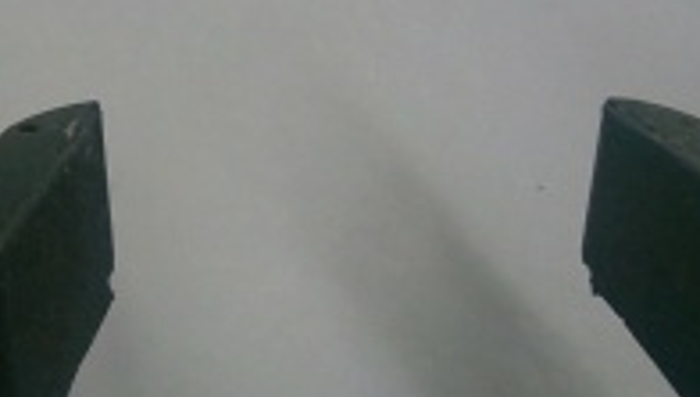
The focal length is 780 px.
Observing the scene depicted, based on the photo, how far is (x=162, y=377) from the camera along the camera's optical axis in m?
0.142

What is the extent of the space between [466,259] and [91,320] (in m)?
0.073

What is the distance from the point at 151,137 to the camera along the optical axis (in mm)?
161

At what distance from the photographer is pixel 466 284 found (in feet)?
0.465

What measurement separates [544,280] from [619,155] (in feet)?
0.154

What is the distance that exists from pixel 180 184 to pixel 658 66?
0.315 feet

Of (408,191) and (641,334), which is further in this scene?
(408,191)

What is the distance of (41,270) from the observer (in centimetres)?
7.7

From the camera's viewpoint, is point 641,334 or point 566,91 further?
point 566,91

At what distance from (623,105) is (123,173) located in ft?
0.331

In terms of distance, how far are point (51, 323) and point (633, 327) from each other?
0.068m

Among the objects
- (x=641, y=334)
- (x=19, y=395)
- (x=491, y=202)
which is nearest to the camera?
(x=19, y=395)

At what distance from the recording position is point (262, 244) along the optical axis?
0.484ft

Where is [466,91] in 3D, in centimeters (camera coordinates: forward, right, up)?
(15.5, 2.3, 2.1)

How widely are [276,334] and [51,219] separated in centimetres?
6.7

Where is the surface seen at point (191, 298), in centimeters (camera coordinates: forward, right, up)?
(14.7, -3.0, -1.9)

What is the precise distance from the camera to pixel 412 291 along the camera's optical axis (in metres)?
0.142

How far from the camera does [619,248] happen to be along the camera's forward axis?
0.326 ft

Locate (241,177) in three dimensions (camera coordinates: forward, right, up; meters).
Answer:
(0.153, -0.022, 0.004)

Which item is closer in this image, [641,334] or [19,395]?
[19,395]

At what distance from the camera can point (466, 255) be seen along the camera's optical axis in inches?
5.66

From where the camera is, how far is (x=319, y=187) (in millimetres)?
150

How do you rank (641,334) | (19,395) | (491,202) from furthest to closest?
(491,202)
(641,334)
(19,395)
